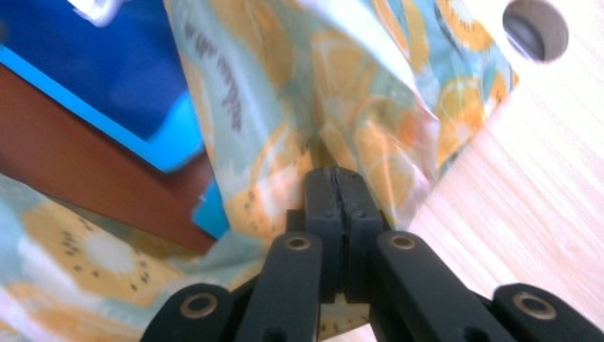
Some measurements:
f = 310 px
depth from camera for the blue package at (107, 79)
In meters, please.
About 0.115 metres.
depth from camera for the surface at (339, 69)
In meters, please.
About 0.096 metres.
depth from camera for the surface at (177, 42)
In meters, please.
About 0.096 metres.
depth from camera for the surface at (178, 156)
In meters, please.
About 0.114 metres.
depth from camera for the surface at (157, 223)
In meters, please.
About 0.118 metres.
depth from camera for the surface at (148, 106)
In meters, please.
About 0.116 metres.
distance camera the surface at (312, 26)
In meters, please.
Close to 0.094 metres.
